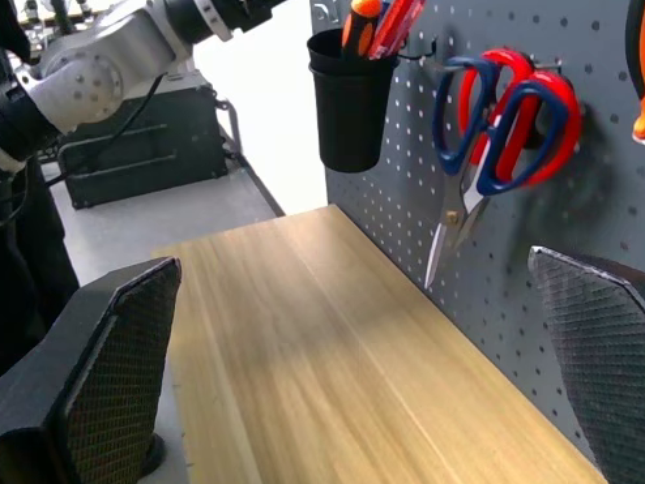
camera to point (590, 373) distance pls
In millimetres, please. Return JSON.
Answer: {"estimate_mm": 85}
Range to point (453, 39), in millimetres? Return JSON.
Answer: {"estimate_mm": 406}
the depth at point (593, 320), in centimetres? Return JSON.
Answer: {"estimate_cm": 8.3}
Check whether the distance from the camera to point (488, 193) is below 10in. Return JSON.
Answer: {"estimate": false}
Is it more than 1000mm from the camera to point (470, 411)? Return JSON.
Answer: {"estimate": false}
